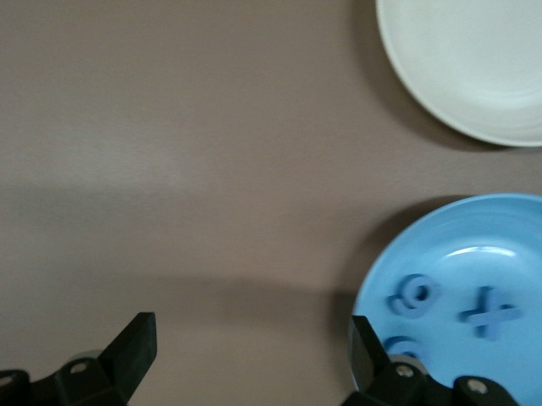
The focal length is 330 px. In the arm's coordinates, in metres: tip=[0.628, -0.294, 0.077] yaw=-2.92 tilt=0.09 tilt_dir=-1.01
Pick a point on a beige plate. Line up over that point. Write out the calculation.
Beige plate: at (457, 84)
Spot straight below the gripper: (263, 288)
Error right in the image: about 0.141 m
Error up in the image: about 0.147 m
Image right, in the arm's axes = (cos(yaw), sin(yaw)) = (cos(-2.92), sin(-2.92)) = (-0.976, -0.220)
Image up, in the arm's axes = (-sin(yaw), cos(yaw)) = (0.220, -0.976)
Move = error right * image right + error up * image up = 0.141 * (-0.976, -0.220) + 0.147 * (0.220, -0.976) = (-0.105, -0.174) m
New position = tip + move = (0.628, -0.294) + (-0.105, -0.174) = (0.523, -0.468) m
Distance to move = sqrt((-0.105)^2 + (-0.174)^2) = 0.203 m
Lined up already (within 0.02 m)? 0.203 >= 0.02, so no
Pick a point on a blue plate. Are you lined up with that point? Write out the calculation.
Blue plate: at (507, 228)
Spot straight below the gripper: (263, 288)
Error right in the image: about 0.173 m
Error up in the image: about 0.043 m
Image right, in the arm's axes = (cos(yaw), sin(yaw)) = (cos(-2.92), sin(-2.92)) = (-0.976, -0.220)
Image up, in the arm's axes = (-sin(yaw), cos(yaw)) = (0.220, -0.976)
Move = error right * image right + error up * image up = 0.173 * (-0.976, -0.220) + 0.043 * (0.220, -0.976) = (-0.159, -0.080) m
New position = tip + move = (0.628, -0.294) + (-0.159, -0.080) = (0.469, -0.374) m
Distance to move = sqrt((-0.159)^2 + (-0.080)^2) = 0.178 m
Lined up (within 0.02 m)? 0.178 >= 0.02, so no
